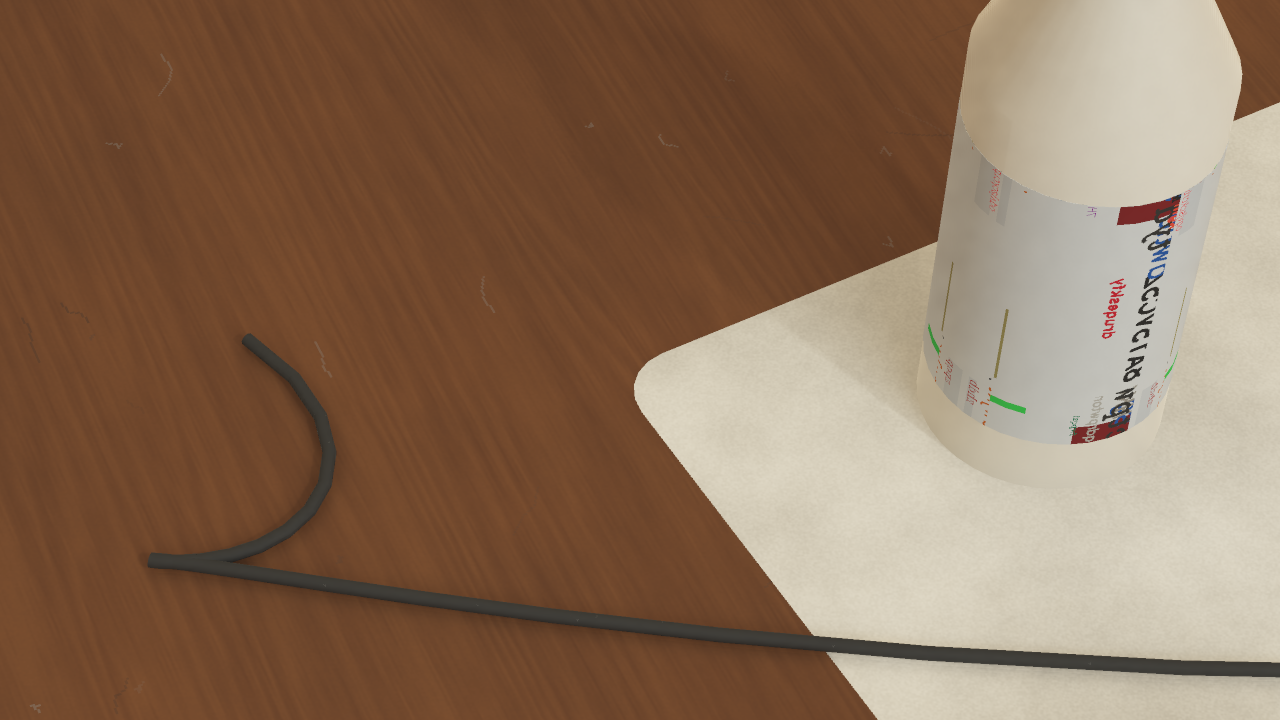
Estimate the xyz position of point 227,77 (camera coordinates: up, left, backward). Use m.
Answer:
(0.070, 0.102, -0.789)

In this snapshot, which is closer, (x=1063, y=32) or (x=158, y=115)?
(x=1063, y=32)

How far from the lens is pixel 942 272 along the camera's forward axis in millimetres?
690

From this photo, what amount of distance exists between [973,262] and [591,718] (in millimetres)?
124

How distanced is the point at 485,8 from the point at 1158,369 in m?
0.212

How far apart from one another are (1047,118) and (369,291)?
182 millimetres

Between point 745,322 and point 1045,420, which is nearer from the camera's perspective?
point 1045,420

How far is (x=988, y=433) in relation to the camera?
70.2cm

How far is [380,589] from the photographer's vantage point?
0.679 metres

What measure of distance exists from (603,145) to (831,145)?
0.183 ft

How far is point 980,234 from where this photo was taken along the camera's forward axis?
26.24 inches

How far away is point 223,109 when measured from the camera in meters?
0.781

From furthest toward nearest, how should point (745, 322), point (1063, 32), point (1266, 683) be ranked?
point (745, 322) → point (1266, 683) → point (1063, 32)

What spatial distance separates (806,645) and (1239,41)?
0.754 feet

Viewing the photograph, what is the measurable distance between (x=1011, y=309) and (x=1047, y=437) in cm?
3.8

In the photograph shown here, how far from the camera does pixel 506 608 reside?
677mm

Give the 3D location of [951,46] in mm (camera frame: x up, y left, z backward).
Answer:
(79, -79, -807)

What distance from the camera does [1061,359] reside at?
0.678 m

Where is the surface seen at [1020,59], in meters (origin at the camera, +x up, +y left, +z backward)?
(0.060, -0.076, -0.637)

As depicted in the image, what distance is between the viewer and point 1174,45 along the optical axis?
0.629 metres

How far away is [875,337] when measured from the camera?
2.422ft

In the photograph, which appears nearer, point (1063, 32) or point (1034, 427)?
point (1063, 32)

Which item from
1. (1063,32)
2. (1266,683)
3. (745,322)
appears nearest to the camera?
(1063,32)
